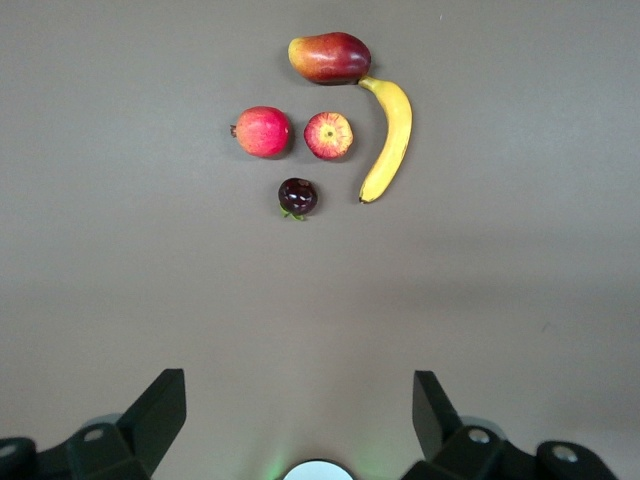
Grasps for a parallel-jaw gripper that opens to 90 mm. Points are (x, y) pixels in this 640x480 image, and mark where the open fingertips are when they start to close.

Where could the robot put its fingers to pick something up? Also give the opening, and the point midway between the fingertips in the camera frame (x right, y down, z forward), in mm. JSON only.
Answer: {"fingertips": [[289, 172], [307, 219]], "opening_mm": 80, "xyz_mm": [-39, -76, 615]}

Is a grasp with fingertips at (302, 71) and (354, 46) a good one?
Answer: No

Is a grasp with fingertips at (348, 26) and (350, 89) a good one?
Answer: Yes

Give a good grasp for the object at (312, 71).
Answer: [[328, 29], [330, 88]]

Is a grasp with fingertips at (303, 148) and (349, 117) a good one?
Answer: Yes

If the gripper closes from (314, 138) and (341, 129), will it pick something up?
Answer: No

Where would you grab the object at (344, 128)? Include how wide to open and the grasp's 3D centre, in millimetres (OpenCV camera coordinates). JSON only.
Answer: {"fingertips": [[301, 147], [356, 127]], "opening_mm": 89, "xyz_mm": [9, -162, 589]}

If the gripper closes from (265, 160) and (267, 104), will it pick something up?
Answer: Yes

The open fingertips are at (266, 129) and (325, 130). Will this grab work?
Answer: No

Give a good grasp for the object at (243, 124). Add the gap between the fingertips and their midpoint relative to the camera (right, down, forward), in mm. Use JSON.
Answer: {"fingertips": [[250, 158], [278, 105]], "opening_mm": 90, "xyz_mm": [-89, -170, 586]}

